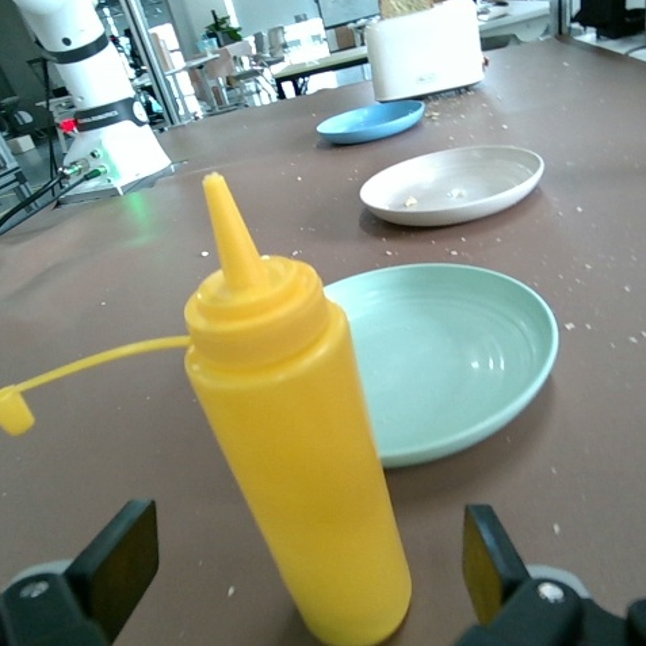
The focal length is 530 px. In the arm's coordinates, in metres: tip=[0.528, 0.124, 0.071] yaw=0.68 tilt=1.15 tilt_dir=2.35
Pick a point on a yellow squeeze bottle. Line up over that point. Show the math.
Yellow squeeze bottle: pixel (270, 363)
Where the gripper would land: (315, 515)
Offset right in the image: about 0.005 m (measured parallel to the ground, though from here the point appears left of the landing spot)
Offset up in the image: about -0.004 m
Image right, in the arm's axes = (cos(yaw), sin(yaw)) = (cos(0.68), sin(0.68)) = (0.778, 0.629)
Image up, in the arm's axes = (-sin(yaw), cos(yaw)) = (-0.629, 0.778)
Move = offset right * image right + offset up * image up = 0.005 * (0.778, 0.629) + (-0.004) * (-0.629, 0.778) = (0.006, 0.000) m
Goal = tip + move = (0.528, 0.124) + (0.006, 0.000) = (0.534, 0.124) m
Length of the move = sqrt(0.006^2 + 0.000^2) = 0.006 m
Already lined up (within 0.02 m)? 0.006 < 0.02, so yes
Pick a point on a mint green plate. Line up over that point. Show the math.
Mint green plate: pixel (457, 341)
Where the gripper would land: (315, 515)
Offset right in the image: about 0.070 m
Offset up in the image: about 0.182 m
Image right, in the arm's axes = (cos(yaw), sin(yaw)) = (cos(0.68), sin(0.68)) = (0.778, 0.629)
Image up, in the arm's axes = (-sin(yaw), cos(yaw)) = (-0.629, 0.778)
Move = offset right * image right + offset up * image up = 0.070 * (0.778, 0.629) + 0.182 * (-0.629, 0.778) = (-0.060, 0.186) m
Goal = tip + move = (0.528, 0.124) + (-0.060, 0.186) = (0.468, 0.310) m
Length of the move = sqrt((-0.060)^2 + 0.186^2) = 0.195 m
Already lined up (within 0.02 m)? 0.195 >= 0.02, so no
